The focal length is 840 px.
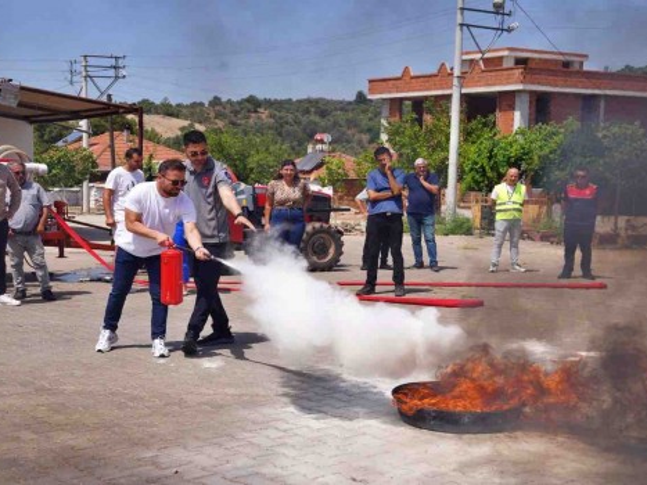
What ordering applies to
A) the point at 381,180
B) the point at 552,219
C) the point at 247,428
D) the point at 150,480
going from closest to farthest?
the point at 150,480, the point at 247,428, the point at 381,180, the point at 552,219

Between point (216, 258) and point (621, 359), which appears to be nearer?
point (621, 359)

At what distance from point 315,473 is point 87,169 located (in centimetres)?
3595

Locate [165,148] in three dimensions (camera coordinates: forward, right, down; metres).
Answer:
(51.65, -9.74, -5.77)

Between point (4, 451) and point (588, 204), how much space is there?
33.6 feet

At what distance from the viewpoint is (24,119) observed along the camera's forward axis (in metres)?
21.6

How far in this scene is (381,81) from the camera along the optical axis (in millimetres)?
46804

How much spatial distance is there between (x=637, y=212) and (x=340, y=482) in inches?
310

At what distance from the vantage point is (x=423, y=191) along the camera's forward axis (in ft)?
47.6

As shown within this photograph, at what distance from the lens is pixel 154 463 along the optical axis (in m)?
4.82

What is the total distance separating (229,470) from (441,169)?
31.4 meters

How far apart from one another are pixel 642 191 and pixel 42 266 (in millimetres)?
7485

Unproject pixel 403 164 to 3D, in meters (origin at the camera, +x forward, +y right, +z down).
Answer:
(35.64, 3.37, -3.29)

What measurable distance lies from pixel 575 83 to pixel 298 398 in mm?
3793

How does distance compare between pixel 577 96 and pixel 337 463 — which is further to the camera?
pixel 577 96

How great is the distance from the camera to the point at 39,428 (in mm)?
5390

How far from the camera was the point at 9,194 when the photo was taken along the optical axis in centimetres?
1022

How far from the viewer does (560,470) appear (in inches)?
188

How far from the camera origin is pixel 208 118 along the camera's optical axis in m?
65.4

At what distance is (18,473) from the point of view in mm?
4595

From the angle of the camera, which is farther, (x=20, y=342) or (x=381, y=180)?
(x=381, y=180)

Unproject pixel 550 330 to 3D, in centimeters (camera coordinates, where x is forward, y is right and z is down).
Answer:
(910, 241, 94)

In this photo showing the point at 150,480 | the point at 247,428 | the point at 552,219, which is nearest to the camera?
the point at 150,480
